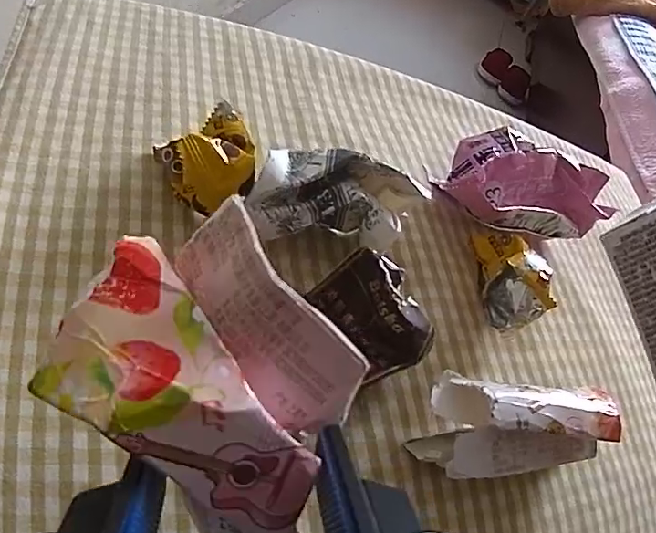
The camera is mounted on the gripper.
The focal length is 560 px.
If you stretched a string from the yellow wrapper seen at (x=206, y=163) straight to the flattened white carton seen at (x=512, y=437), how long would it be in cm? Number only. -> 17.5
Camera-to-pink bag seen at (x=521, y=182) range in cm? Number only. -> 33.1
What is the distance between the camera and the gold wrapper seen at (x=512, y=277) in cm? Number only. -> 27.9
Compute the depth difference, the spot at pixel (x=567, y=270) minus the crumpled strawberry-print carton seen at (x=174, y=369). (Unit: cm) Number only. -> 26.8
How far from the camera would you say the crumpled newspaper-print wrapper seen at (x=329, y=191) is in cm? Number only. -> 24.9
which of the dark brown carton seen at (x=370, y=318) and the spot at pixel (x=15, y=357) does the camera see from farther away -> dark brown carton seen at (x=370, y=318)
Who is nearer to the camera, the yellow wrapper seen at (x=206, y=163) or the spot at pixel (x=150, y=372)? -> spot at pixel (x=150, y=372)
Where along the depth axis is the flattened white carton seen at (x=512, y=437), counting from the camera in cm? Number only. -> 22.4
